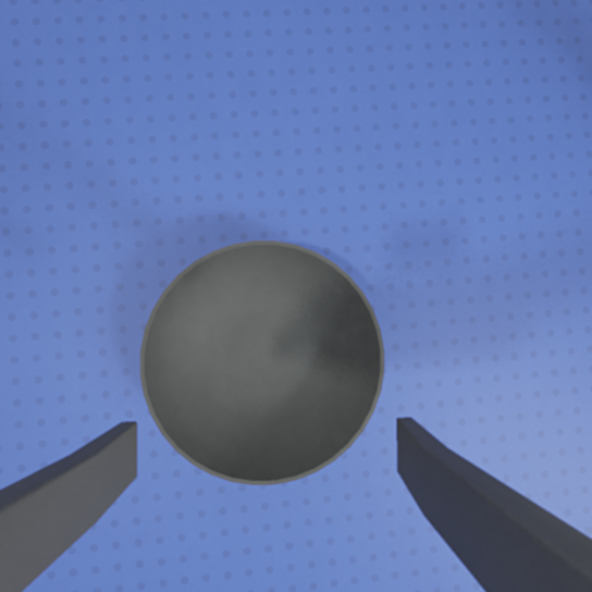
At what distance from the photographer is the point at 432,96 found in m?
0.260

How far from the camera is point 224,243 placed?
0.823ft

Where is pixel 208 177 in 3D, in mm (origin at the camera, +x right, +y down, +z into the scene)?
(-75, -101, 251)

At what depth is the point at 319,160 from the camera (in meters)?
0.255

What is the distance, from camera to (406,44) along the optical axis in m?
0.260

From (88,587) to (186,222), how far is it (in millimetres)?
308

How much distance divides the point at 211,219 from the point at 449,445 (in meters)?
0.283

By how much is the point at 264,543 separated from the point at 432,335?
22.6 centimetres

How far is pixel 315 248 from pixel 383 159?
99 millimetres

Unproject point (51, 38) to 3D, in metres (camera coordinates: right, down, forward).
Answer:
(-0.205, -0.216, 0.249)

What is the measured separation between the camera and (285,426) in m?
0.236

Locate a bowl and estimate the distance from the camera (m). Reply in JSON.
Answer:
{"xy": [261, 362], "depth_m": 0.246}

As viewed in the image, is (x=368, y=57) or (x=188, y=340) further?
(x=368, y=57)

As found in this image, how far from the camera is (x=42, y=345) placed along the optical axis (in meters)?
0.244

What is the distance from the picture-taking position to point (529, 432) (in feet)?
0.843

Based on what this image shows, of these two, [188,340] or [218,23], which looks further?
[218,23]

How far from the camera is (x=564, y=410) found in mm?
258
